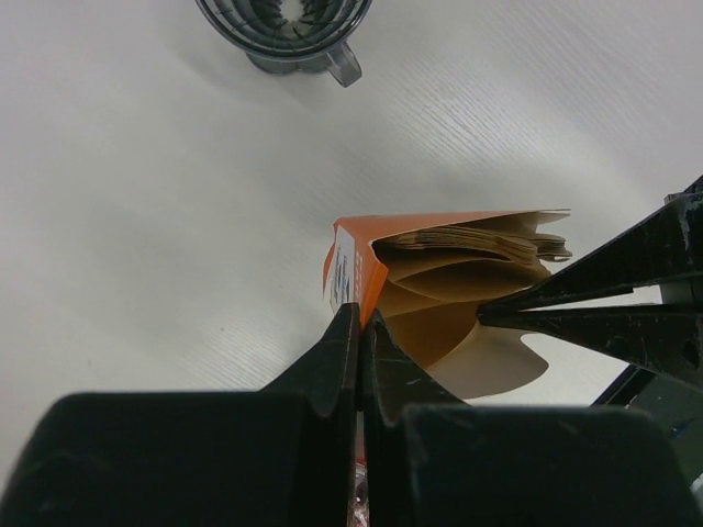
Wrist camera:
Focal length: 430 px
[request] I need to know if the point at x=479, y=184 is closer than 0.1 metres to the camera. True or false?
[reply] false
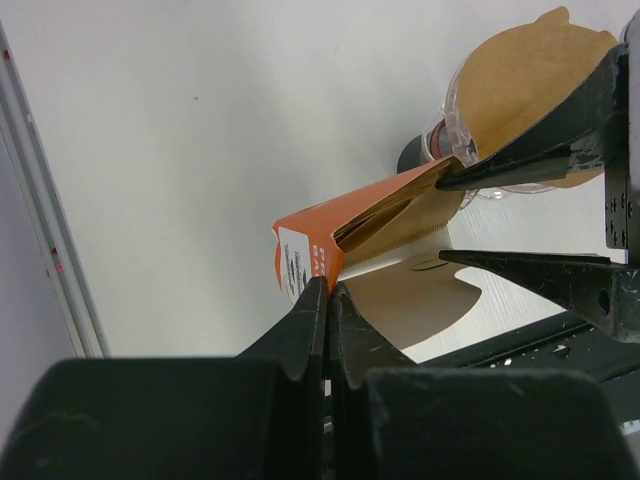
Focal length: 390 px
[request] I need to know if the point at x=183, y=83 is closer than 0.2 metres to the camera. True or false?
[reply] false
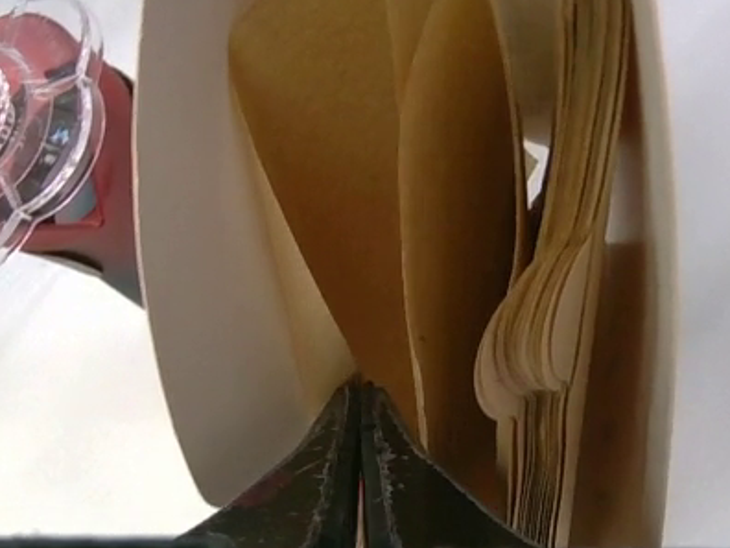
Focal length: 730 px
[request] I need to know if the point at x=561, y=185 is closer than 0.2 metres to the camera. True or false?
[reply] true
